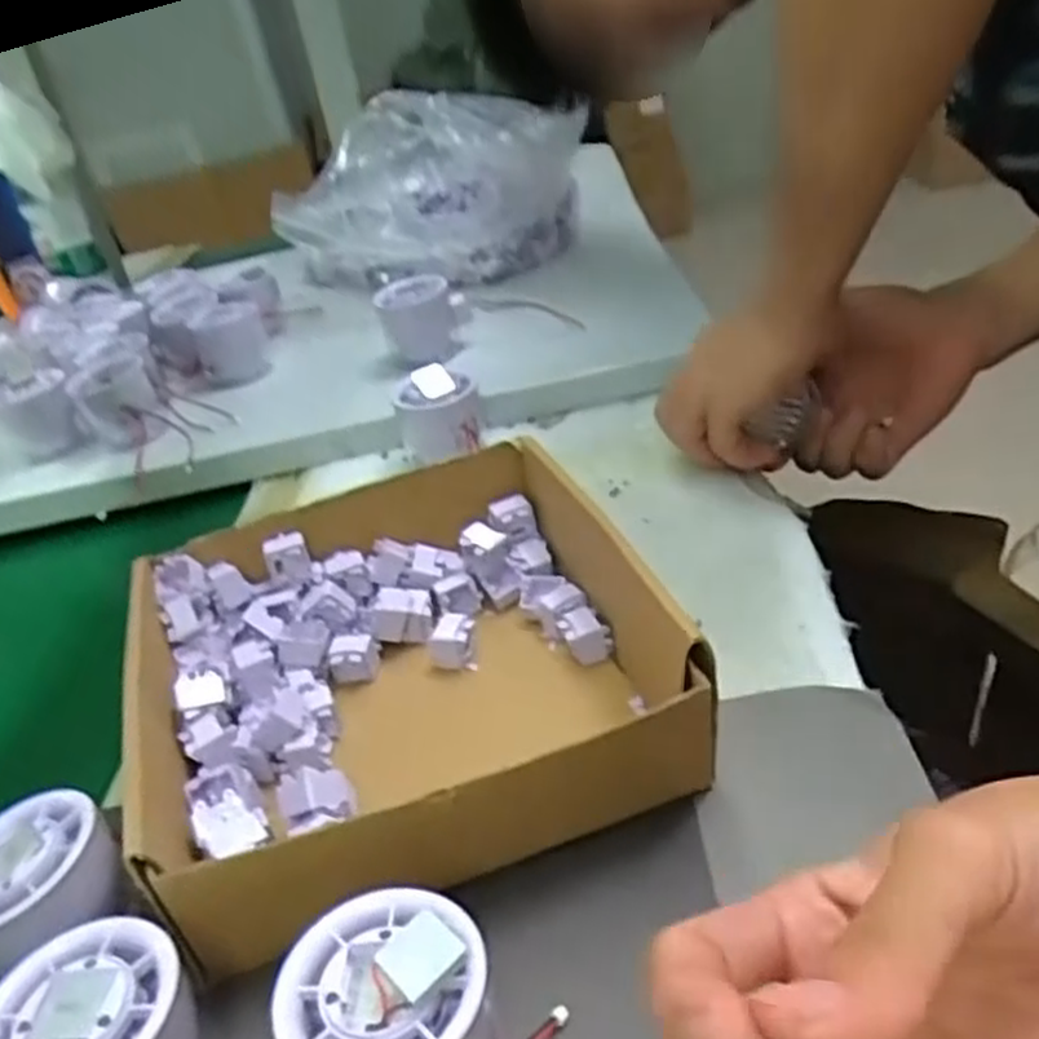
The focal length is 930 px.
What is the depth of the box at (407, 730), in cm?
40.1
